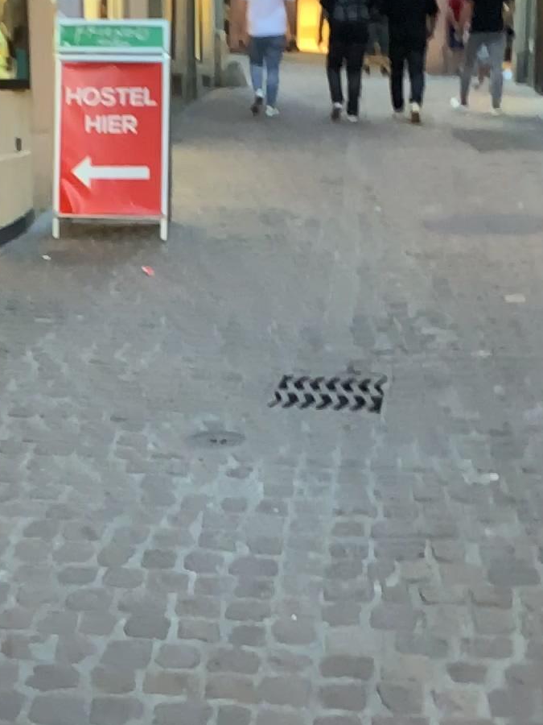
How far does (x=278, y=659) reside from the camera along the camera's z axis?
256cm

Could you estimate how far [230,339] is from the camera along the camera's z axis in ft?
15.9

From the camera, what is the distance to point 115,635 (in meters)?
2.63

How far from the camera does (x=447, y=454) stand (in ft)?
11.9

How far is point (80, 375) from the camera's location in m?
4.34

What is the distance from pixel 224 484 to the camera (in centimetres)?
342

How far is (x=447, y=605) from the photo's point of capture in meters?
2.75

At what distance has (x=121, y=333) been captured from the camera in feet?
16.1
